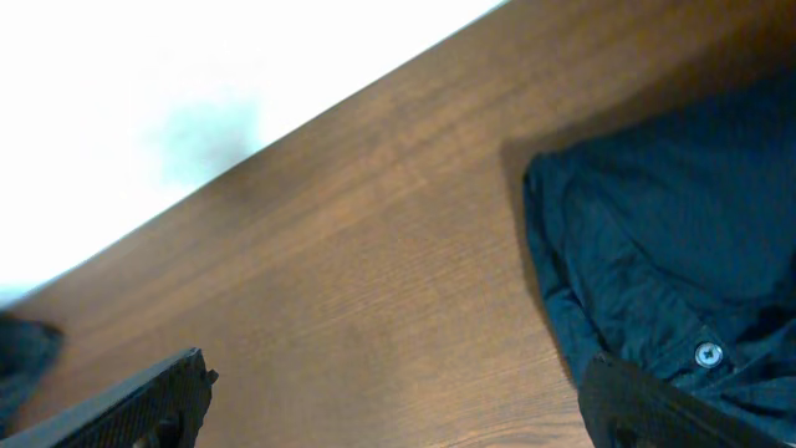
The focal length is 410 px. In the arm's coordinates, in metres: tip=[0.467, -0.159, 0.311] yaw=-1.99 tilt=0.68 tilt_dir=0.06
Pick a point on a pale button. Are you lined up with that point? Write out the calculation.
Pale button: at (709, 355)
Going straight down, the gripper lands at: (511, 310)
Error right in the image ≈ 0.156 m
Error up in the image ≈ -0.031 m
Image right, in the arm's axes = (cos(yaw), sin(yaw)) = (cos(-1.99), sin(-1.99)) = (-0.407, -0.913)
Image up, in the arm's axes = (-sin(yaw), cos(yaw)) = (0.913, -0.407)
Move = error right * image right + error up * image up = 0.156 * (-0.407, -0.913) + (-0.031) * (0.913, -0.407) = (-0.092, -0.130) m
New position = tip + move = (0.467, -0.159) + (-0.092, -0.130) = (0.375, -0.289) m
Distance to move = sqrt((-0.092)^2 + (-0.130)^2) = 0.159 m
Lined up (within 0.02 m)? 0.159 >= 0.02, so no
